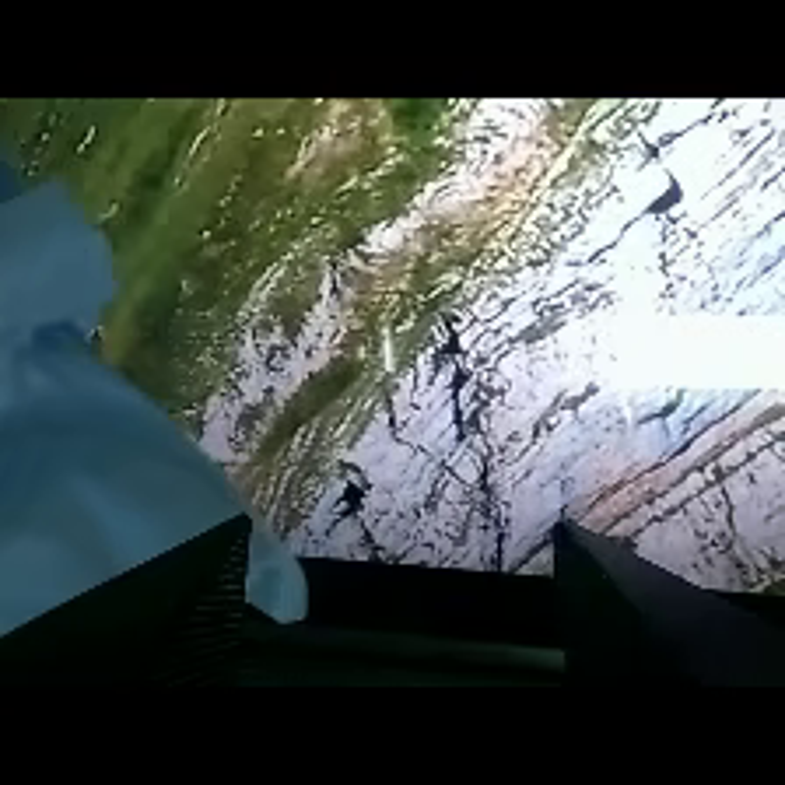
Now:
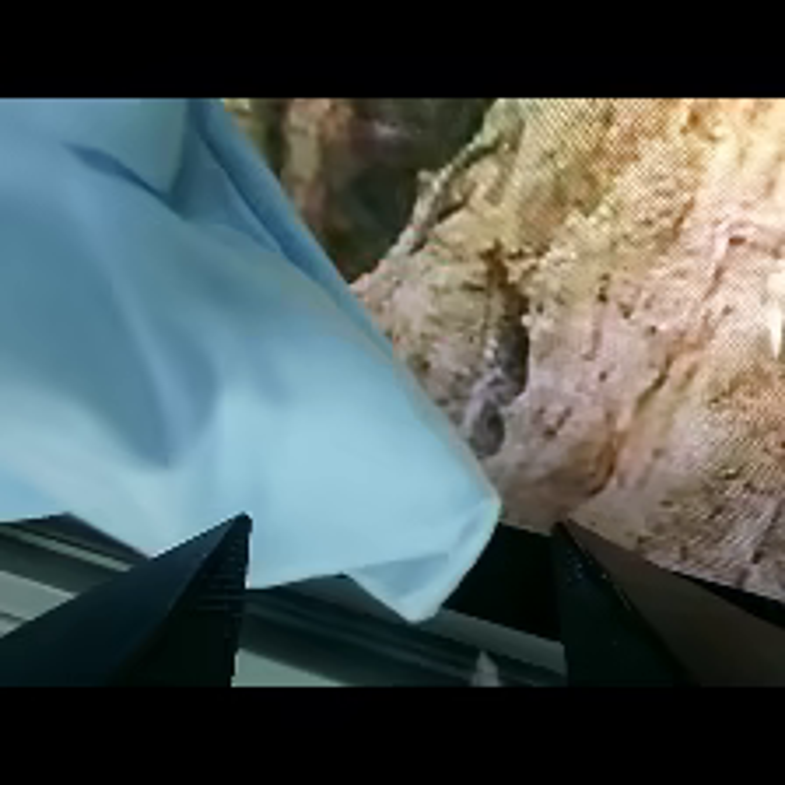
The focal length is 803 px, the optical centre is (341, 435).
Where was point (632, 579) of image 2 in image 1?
on the gripper
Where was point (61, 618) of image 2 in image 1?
on the gripper
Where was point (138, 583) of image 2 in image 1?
on the gripper
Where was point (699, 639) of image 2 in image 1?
on the gripper
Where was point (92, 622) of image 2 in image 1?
on the gripper
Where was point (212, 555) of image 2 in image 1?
on the gripper
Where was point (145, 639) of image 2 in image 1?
on the gripper
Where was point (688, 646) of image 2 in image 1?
on the gripper
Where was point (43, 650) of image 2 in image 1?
on the gripper
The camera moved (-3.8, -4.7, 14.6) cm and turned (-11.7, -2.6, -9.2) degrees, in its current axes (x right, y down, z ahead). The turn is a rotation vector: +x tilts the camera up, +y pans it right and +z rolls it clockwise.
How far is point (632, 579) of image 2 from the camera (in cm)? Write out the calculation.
Match in image 1: it moves with the camera, so can't triangulate
Depth ≈ 14.5 cm
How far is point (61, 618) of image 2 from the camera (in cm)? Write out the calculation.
Match in image 1: it moves with the camera, so can't triangulate
Depth ≈ 12.1 cm
